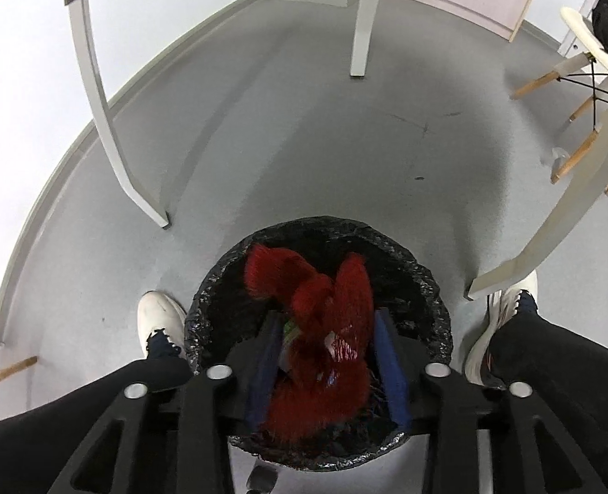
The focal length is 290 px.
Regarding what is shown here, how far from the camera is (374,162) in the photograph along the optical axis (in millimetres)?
616

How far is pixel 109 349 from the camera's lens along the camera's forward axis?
500 mm

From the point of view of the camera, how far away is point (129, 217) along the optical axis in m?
0.603

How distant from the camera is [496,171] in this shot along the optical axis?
1.971 feet

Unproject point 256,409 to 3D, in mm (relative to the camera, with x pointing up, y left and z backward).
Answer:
(-47, 14, -72)

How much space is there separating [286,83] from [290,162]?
0.302 metres

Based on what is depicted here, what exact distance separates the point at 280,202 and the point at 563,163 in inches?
32.15

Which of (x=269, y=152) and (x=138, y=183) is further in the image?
(x=269, y=152)

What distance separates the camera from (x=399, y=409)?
67 mm

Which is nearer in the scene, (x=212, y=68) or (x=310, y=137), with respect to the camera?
(x=310, y=137)

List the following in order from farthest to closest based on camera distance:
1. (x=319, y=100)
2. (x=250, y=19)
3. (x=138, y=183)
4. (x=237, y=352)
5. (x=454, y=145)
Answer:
(x=250, y=19), (x=319, y=100), (x=454, y=145), (x=138, y=183), (x=237, y=352)

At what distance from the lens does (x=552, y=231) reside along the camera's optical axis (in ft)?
0.745

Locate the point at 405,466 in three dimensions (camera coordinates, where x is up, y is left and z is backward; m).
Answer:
(-0.420, -0.184, -0.399)

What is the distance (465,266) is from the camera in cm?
52.4

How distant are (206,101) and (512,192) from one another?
2.882 ft

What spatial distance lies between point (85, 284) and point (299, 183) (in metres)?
0.587

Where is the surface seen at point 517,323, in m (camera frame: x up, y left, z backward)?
(-0.128, -0.354, -0.366)

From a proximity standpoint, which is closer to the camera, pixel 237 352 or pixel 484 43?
pixel 237 352

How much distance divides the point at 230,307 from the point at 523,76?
136.2 cm

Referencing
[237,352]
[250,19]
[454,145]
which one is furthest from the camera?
[250,19]

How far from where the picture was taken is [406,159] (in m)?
0.616

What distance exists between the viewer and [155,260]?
563mm

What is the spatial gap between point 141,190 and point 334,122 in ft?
1.559
